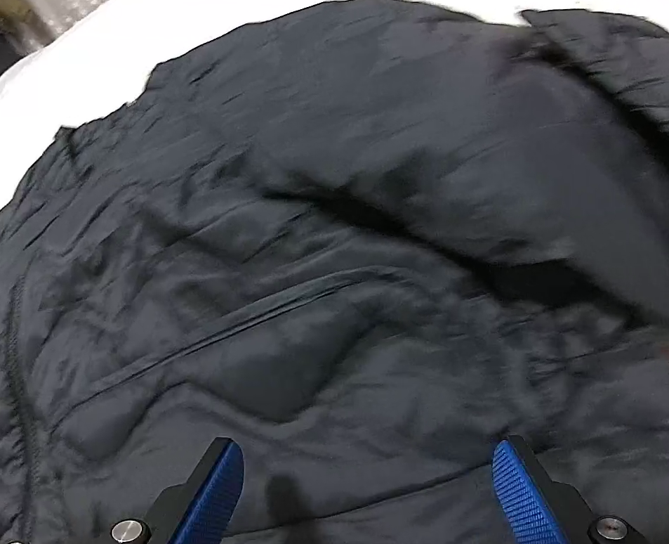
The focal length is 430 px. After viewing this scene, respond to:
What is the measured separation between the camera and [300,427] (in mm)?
140

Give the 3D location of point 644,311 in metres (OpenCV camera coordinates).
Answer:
(0.099, 0.010, 0.113)

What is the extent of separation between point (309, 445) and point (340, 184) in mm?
95

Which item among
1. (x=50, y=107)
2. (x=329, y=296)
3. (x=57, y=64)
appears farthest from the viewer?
(x=57, y=64)

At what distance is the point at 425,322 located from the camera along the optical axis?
14.5cm

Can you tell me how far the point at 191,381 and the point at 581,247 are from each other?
15.2 centimetres

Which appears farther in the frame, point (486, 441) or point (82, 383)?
point (82, 383)

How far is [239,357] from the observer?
0.163m

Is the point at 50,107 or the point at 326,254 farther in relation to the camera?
the point at 50,107

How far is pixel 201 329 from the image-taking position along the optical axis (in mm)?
173

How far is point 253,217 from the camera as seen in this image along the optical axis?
0.579 feet

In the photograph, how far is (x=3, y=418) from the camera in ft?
0.672

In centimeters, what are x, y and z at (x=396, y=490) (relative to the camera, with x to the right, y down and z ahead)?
(1.8, 6.7, 12.1)

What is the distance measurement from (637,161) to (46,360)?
294 millimetres

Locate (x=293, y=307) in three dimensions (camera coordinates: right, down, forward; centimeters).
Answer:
(-1.5, 1.3, 16.2)

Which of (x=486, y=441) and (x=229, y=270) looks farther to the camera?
(x=229, y=270)

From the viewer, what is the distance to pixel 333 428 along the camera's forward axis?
135 mm

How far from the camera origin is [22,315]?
0.234 m

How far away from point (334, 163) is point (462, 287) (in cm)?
6.7

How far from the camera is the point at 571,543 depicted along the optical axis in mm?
56

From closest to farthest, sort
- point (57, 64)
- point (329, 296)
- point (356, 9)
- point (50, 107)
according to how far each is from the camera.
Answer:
point (329, 296) → point (356, 9) → point (50, 107) → point (57, 64)

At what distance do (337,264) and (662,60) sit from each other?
0.165 m
